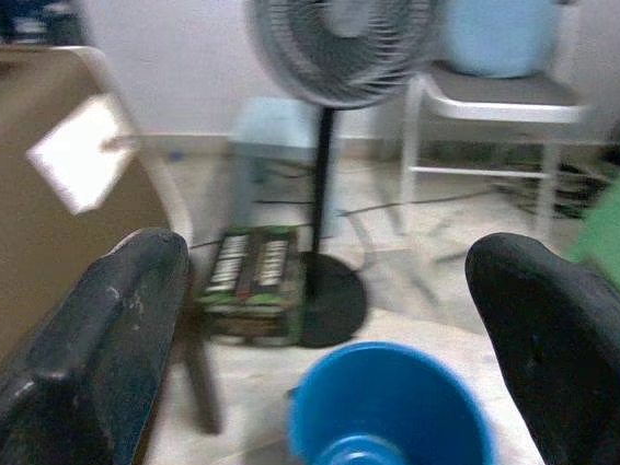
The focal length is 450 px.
Of the spot at (566, 108) and the spot at (170, 241), the more distant from the viewpoint is the spot at (566, 108).
Of the spot at (111, 300) and the spot at (495, 222), the more distant from the viewpoint is the spot at (495, 222).
Of the spot at (131, 409) and the spot at (394, 444), the more distant from the viewpoint is the spot at (394, 444).
